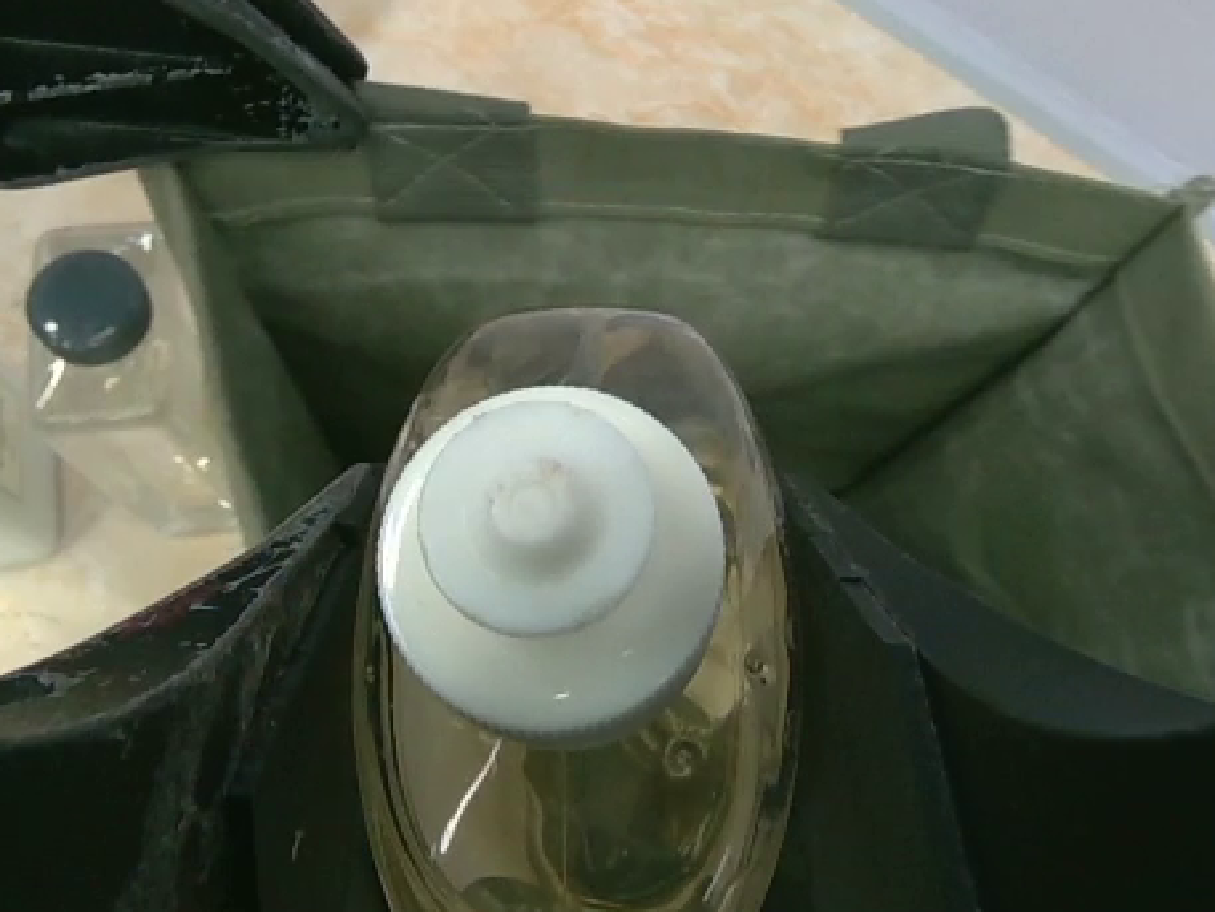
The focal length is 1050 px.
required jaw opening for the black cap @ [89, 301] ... 3.5 centimetres
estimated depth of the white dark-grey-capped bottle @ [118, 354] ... 32.6 centimetres
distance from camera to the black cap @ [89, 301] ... 32.1 centimetres
